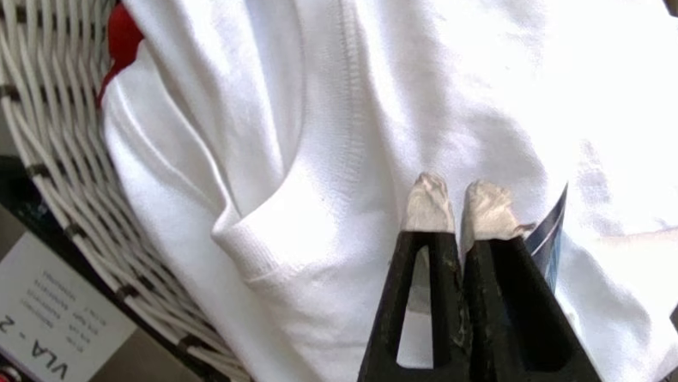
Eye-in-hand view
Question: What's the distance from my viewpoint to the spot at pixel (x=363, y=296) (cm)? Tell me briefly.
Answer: Approximately 19 cm.

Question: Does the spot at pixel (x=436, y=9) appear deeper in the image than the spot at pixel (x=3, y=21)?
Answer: no

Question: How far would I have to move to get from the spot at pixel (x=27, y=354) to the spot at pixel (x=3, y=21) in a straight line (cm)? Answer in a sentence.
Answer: The distance is about 25 cm.

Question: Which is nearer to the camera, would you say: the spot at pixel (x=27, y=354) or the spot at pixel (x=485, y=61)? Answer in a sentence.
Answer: That would be the spot at pixel (x=485, y=61).

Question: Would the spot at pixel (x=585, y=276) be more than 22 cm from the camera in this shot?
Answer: no

